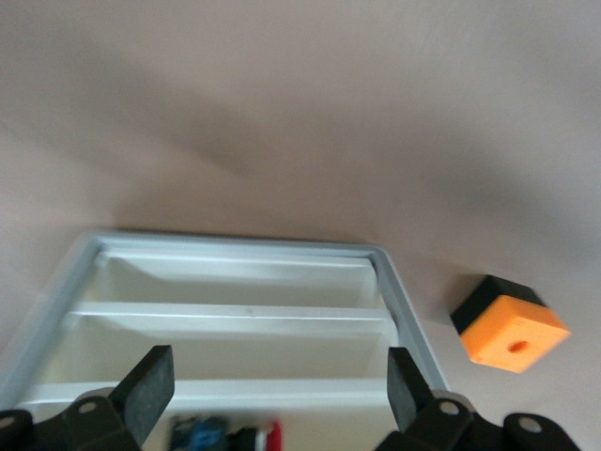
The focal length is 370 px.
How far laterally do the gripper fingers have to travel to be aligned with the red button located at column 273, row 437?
From here, 1.1 cm left.
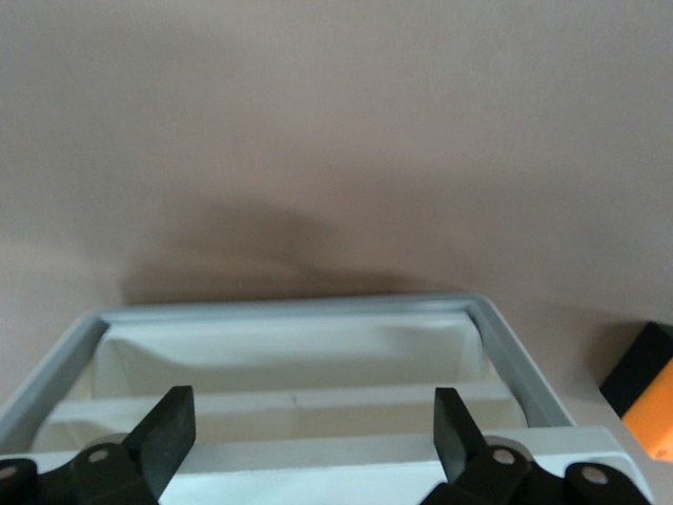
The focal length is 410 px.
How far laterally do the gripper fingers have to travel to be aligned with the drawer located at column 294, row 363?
From here, 2.3 cm left.
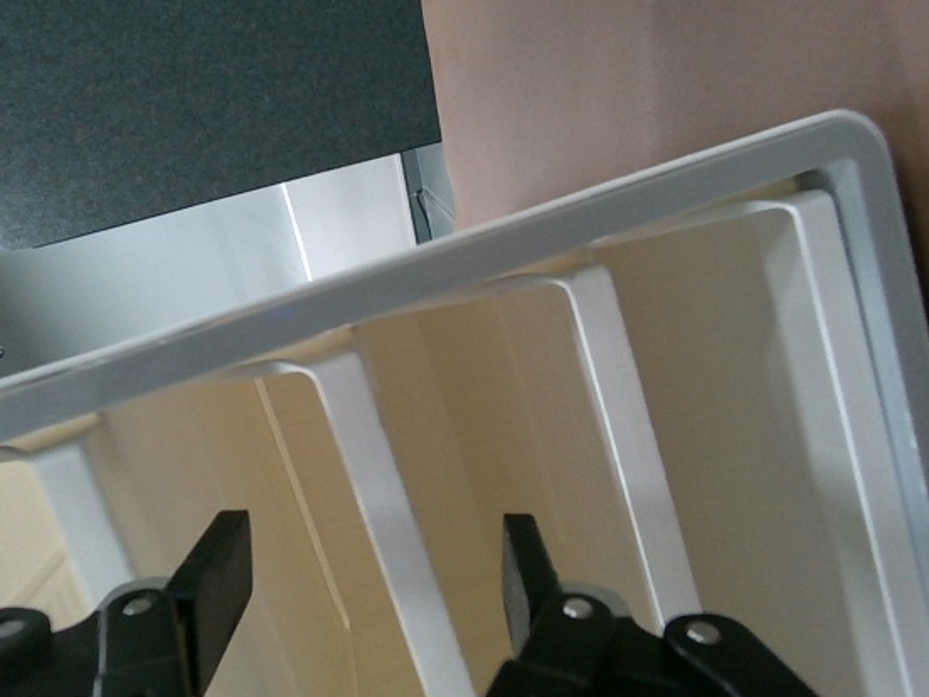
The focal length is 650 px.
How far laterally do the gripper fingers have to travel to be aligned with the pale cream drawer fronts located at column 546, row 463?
From here, 5.7 cm right.
